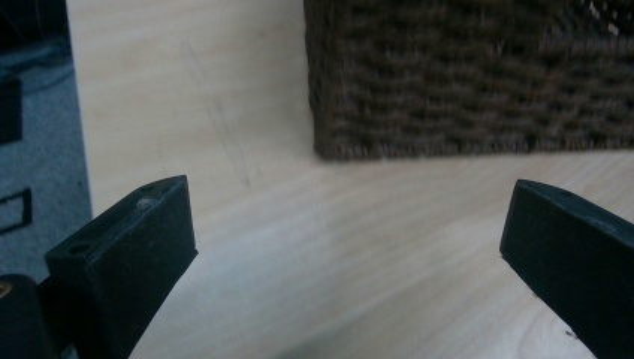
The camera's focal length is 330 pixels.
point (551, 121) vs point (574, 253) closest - Point (574, 253)
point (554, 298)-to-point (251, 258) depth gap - 87 millimetres
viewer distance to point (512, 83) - 161 millimetres
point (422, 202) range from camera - 181 millimetres
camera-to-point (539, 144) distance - 197 millimetres
